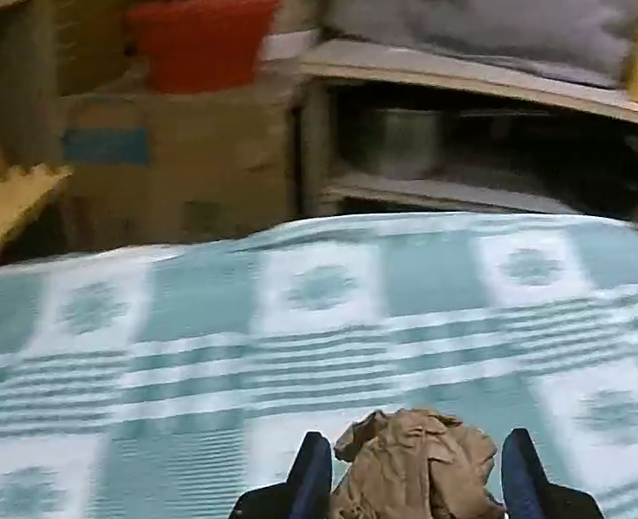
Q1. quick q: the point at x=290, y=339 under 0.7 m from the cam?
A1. Yes

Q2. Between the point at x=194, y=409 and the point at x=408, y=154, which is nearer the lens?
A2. The point at x=194, y=409

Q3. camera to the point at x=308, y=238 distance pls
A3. 0.385 m

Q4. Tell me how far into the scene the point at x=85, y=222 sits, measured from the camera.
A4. 0.755 m

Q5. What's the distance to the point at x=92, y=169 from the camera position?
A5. 0.712 m

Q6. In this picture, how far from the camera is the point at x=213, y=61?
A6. 0.696 m

